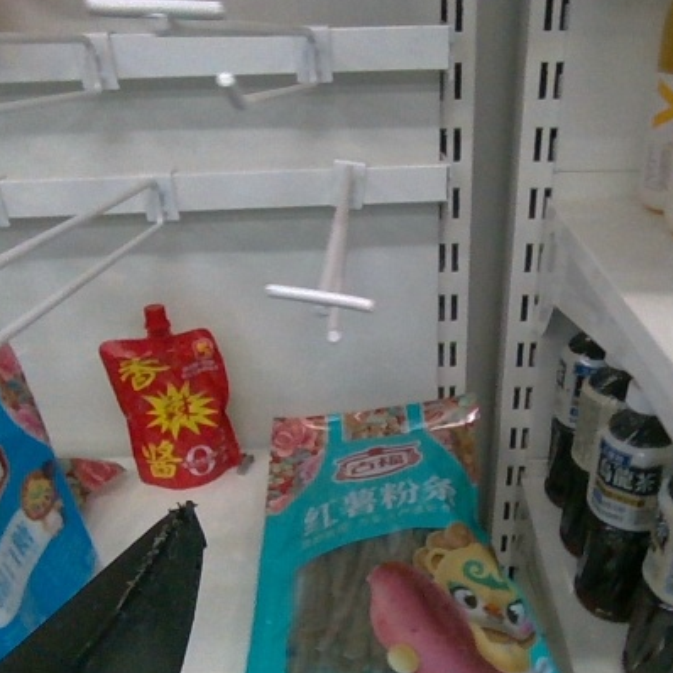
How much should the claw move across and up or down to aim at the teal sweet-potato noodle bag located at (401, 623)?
Left 2 cm, down 28 cm.

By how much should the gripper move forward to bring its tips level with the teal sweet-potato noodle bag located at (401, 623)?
22 cm.

